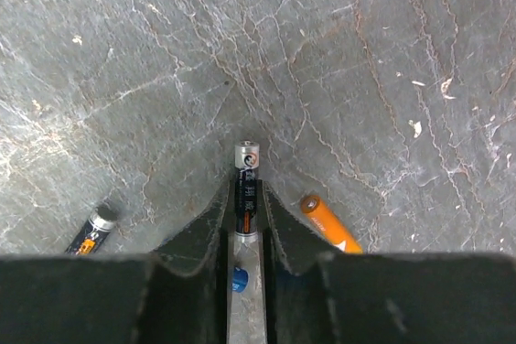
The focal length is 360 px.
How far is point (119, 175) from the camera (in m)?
0.136
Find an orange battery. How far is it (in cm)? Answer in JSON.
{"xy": [316, 209], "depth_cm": 16.0}
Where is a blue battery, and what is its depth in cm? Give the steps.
Position in the image: (240, 275)
Endpoints: (240, 268), (240, 292)
Apparent size = 292 - 268 = 24 px
True size: about 1.0 cm
Distance = focal length * true size / apparent size = 360 * 1.0 / 24 = 15.0 cm
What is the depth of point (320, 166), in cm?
16.6
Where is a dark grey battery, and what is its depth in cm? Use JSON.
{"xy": [102, 221], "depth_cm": 13.1}
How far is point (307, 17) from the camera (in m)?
0.142
